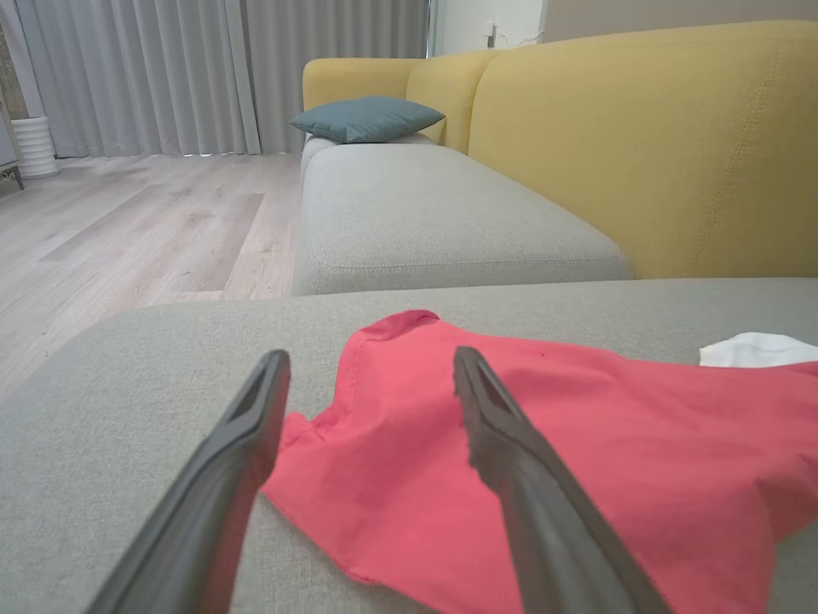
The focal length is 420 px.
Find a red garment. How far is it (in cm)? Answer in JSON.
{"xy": [711, 453], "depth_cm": 19.8}
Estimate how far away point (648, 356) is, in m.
0.339
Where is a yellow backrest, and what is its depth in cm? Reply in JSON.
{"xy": [707, 135], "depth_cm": 58.5}
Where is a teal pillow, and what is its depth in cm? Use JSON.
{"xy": [374, 118], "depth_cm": 161.6}
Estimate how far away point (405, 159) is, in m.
1.235
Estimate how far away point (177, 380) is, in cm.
32.8
